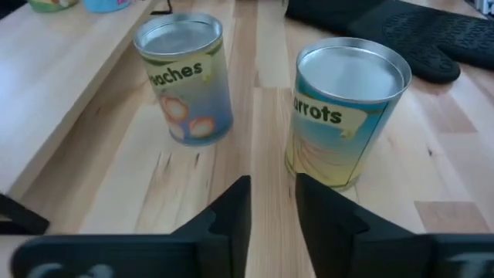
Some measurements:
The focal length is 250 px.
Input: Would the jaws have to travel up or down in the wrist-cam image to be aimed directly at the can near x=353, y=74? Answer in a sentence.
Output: The gripper should go up.
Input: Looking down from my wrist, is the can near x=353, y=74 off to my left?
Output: No
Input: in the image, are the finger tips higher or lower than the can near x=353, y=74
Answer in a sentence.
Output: The finger tips are lower in the image.
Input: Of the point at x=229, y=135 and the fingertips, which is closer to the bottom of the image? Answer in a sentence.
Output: The fingertips are nearer the bottom of the image than the point at x=229, y=135.
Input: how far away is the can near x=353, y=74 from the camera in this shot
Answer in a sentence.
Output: I'd say 15.2 centimeters.
